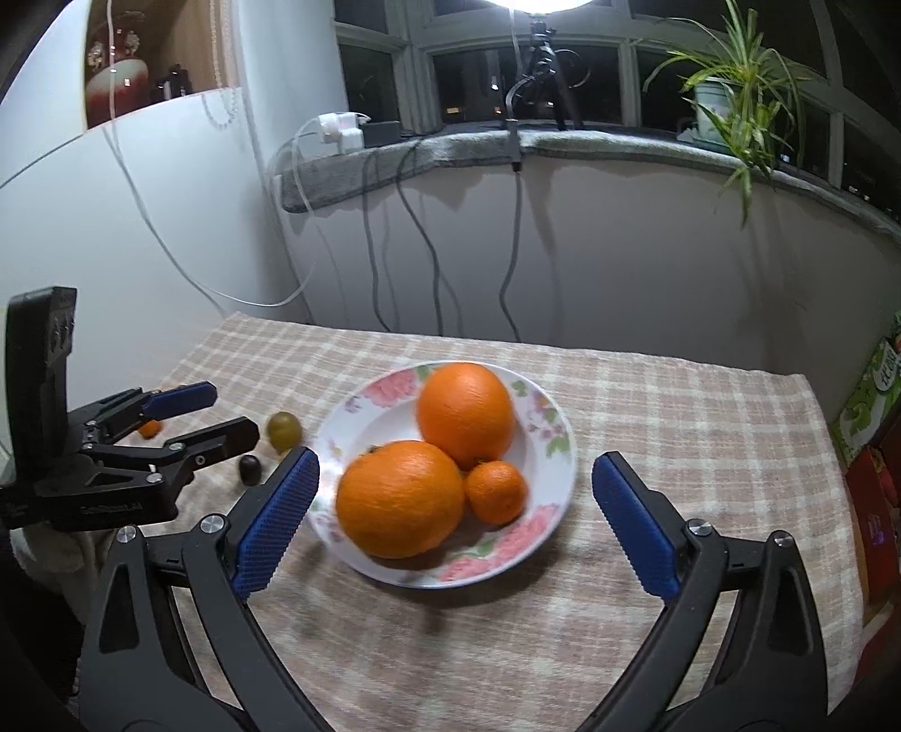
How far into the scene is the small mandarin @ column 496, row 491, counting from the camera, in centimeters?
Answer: 18
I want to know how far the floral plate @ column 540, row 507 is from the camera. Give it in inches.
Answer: 7
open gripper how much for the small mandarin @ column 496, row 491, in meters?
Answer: 0.03
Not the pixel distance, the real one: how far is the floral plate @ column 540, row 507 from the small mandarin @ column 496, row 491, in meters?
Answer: 0.03
